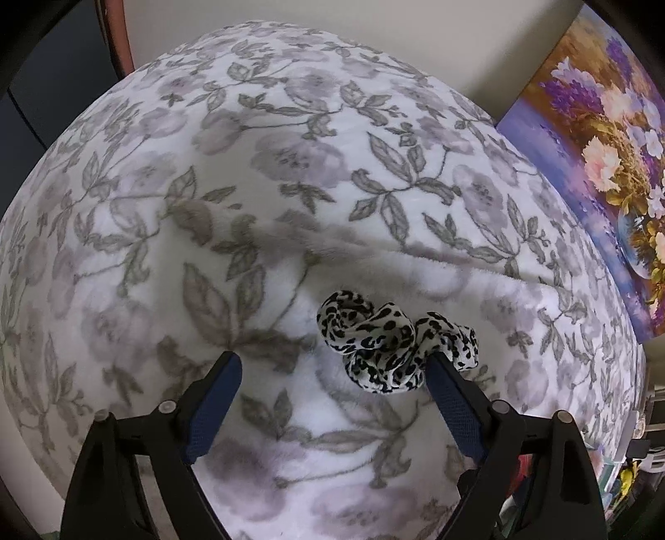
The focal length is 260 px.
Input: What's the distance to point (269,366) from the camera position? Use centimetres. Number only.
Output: 13.8
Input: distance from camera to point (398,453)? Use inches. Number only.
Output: 5.3
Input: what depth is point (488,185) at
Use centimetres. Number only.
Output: 20.9
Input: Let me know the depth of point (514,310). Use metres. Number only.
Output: 0.175
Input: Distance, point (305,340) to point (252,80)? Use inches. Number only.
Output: 10.7
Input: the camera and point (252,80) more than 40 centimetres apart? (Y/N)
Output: N
